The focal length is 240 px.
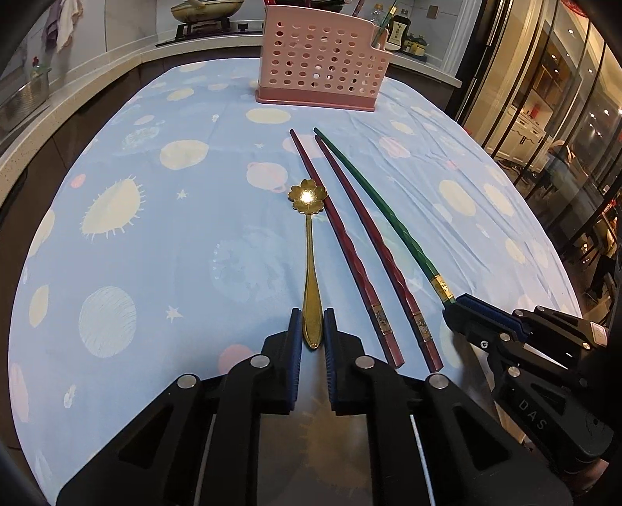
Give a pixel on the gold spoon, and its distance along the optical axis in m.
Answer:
[311, 272], 0.144 m

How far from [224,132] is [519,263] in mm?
346

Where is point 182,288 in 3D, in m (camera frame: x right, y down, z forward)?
(-0.074, 0.021, 0.124)

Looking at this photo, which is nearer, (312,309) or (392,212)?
(312,309)

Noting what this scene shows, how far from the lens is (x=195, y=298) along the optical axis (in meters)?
0.12

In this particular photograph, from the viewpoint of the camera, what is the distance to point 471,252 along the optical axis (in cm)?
18.0

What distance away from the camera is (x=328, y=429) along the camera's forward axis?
0.09m

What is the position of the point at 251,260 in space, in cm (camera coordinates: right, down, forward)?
(-3.6, 0.4, 14.2)

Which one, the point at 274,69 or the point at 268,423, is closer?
the point at 268,423

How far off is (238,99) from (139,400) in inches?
13.78

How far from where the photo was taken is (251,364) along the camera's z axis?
76mm

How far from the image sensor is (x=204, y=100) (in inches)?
10.51

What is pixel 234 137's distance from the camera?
21.6 centimetres

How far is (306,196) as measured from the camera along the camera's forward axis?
17.5cm

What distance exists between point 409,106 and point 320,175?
346 mm

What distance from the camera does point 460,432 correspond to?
4.2cm

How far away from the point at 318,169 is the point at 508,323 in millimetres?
189

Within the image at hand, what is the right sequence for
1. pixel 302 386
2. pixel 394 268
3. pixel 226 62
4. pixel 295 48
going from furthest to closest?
1. pixel 226 62
2. pixel 295 48
3. pixel 394 268
4. pixel 302 386
